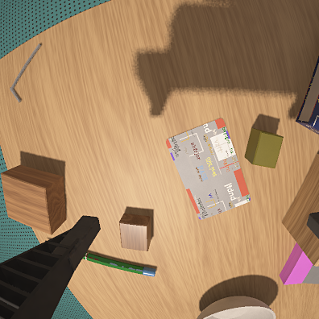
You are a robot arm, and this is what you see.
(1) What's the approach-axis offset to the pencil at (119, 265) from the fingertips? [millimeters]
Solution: 86
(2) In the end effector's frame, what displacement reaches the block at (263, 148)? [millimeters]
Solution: 50 right, 21 up, 71 forward
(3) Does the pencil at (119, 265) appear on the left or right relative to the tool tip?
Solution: left
